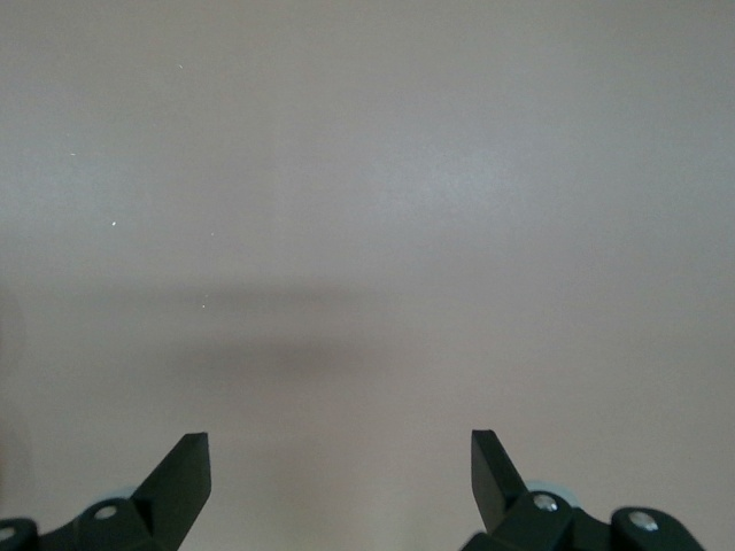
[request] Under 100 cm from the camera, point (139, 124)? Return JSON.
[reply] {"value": true}
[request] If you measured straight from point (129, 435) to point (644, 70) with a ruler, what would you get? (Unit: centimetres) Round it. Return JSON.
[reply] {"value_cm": 85}
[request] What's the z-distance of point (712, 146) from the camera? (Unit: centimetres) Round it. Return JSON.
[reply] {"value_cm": 57}
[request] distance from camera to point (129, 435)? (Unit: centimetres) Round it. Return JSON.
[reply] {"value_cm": 62}
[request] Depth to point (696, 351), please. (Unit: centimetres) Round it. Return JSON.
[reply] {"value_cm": 60}
